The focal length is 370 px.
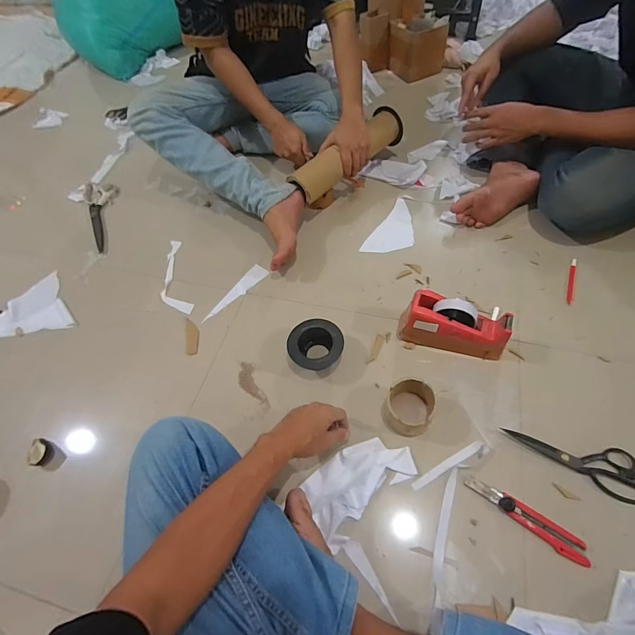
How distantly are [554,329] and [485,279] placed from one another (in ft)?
0.570

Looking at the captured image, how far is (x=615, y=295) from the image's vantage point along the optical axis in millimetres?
766

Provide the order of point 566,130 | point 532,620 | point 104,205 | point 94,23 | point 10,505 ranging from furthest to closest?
1. point 94,23
2. point 104,205
3. point 566,130
4. point 10,505
5. point 532,620

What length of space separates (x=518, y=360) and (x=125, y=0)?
6.805 ft

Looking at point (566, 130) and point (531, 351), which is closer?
point (531, 351)

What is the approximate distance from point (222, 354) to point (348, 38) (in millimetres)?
853

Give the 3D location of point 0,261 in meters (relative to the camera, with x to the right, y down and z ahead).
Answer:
(-1.108, -0.202, 1.345)

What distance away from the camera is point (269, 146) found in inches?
43.53

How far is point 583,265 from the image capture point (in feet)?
2.657

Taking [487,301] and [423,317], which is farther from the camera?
[487,301]

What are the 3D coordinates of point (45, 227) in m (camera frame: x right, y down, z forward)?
(-1.052, -0.353, 1.473)

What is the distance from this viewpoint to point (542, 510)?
0.566m

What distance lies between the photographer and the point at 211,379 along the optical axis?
76.1 cm

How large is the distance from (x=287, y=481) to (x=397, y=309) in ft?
1.325

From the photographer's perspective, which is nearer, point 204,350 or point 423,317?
point 423,317

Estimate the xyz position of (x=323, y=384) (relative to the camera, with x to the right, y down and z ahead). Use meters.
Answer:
(0.014, 0.129, 0.722)

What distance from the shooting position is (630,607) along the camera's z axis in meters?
0.495

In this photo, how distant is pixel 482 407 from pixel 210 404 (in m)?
0.514

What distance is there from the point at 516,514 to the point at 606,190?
0.656 m

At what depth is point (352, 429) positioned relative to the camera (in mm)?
668

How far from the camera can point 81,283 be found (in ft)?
3.054

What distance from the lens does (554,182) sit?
2.602ft

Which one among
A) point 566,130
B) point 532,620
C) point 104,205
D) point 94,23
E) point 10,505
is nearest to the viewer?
point 532,620
